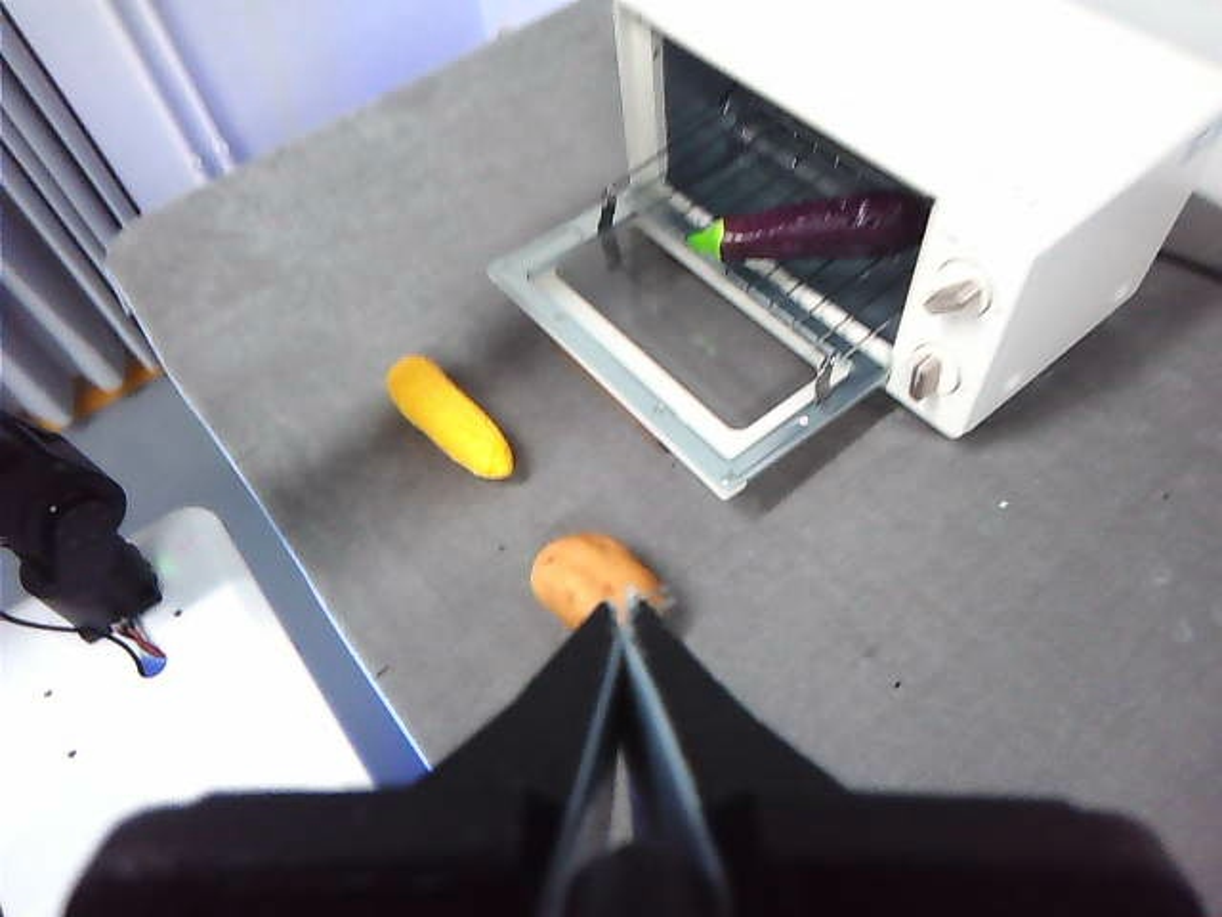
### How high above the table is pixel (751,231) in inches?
4.3 in

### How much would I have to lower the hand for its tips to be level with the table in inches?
16.2 in

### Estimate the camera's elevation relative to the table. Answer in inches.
21.1 in

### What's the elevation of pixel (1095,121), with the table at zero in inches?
8.0 in

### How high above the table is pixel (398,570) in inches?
0.0 in

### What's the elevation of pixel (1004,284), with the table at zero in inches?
6.7 in

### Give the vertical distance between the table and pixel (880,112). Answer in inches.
8.0 in

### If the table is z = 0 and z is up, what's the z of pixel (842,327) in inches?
2.0 in

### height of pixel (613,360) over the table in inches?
1.6 in

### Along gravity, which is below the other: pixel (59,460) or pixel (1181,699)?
Pixel (1181,699)

